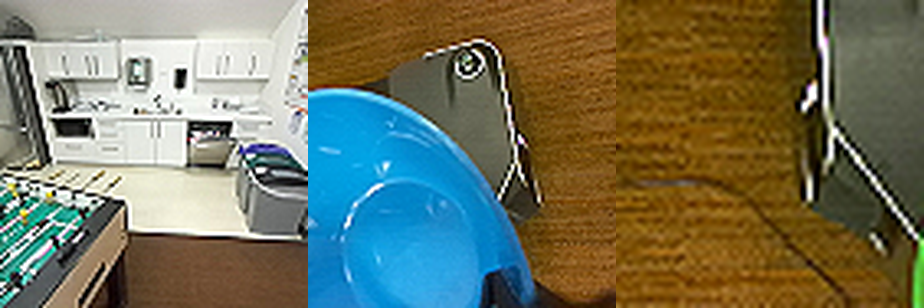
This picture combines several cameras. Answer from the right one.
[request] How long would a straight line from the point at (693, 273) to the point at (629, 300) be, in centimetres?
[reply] 9.4 cm.
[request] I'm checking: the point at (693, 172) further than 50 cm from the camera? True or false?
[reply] True.
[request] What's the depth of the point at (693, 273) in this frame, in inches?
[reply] 29.4 in.
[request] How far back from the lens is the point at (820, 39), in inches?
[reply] 17.9 in.
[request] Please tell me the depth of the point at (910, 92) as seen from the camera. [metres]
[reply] 0.447 m.
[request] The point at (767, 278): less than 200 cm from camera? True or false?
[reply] True.
